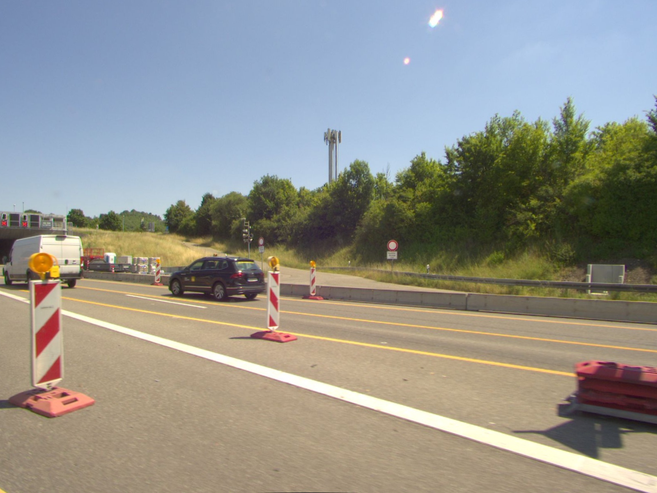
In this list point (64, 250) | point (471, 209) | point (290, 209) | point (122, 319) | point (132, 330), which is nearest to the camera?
point (132, 330)

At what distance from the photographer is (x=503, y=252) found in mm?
27473

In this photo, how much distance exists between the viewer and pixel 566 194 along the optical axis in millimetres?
26462

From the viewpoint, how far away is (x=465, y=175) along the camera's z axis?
34815 millimetres

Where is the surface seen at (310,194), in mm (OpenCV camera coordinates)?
(-3105, -8305, 67528)

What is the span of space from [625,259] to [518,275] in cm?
508

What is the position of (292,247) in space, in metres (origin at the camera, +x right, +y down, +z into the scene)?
(-5.03, 0.08, 56.25)

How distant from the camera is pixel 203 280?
51.2 feet

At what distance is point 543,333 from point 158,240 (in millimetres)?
70079

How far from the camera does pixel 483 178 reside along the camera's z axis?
34.6 m

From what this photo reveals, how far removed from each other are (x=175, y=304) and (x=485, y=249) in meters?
23.6

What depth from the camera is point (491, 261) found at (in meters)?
27.3

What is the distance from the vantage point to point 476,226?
32.1 metres

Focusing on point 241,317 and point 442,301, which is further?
point 442,301

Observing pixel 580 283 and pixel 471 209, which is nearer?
pixel 580 283

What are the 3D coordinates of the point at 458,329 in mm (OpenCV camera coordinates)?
(3042, 1863, 9606)

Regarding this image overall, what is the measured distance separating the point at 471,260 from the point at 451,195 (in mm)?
8714

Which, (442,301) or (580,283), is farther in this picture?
(580,283)

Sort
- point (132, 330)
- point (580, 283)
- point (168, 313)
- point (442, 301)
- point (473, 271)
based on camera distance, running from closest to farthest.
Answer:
1. point (132, 330)
2. point (168, 313)
3. point (442, 301)
4. point (580, 283)
5. point (473, 271)

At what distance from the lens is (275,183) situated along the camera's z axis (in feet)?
210

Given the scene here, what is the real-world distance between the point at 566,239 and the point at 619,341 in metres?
19.6

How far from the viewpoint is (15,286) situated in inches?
764

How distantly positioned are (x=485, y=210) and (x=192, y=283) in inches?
974
